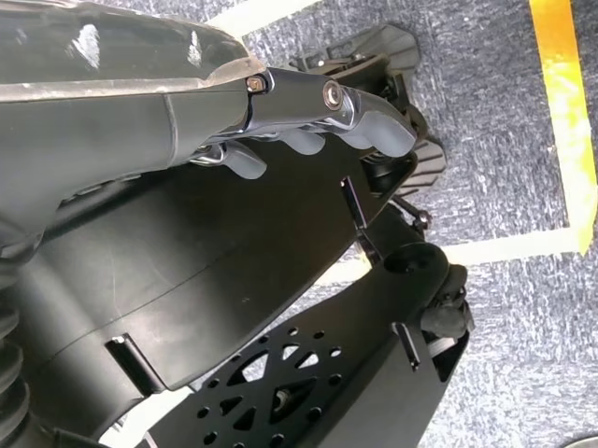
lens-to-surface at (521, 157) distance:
63 centimetres
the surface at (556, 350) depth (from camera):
73 centimetres
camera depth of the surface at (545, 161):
62 centimetres
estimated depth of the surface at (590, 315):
68 centimetres
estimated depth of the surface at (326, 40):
69 centimetres
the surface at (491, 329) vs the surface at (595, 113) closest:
the surface at (595, 113)
